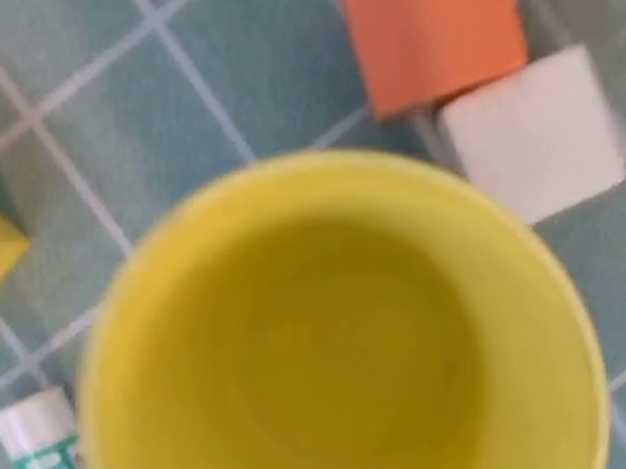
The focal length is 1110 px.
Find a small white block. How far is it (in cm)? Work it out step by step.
Location: (531, 137)
Edges: (508, 76), (568, 206)
Apparent size = √((568 - 508)² + (206 - 76)²) = 143 px
Real size ≈ 3.3 cm
Depth = focal length · real size / apparent size = 1110 · 3.3 / 143 = 25.6 cm
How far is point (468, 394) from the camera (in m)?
0.269
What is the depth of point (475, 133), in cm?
25.8
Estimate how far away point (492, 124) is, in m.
0.258
